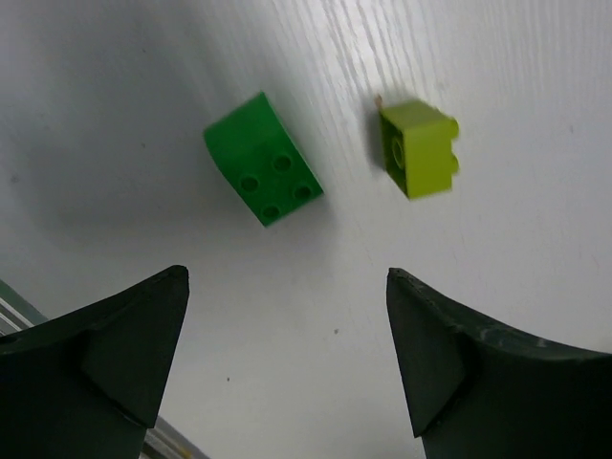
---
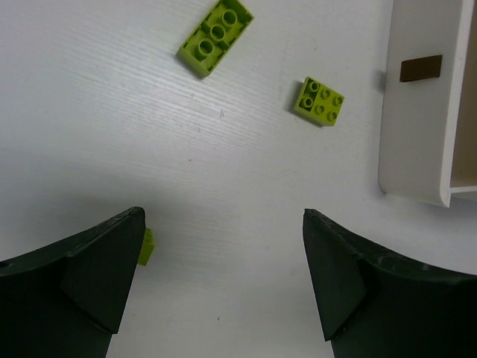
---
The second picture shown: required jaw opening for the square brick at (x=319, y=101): 4.4 centimeters
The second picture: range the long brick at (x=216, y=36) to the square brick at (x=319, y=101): 11.5 centimeters
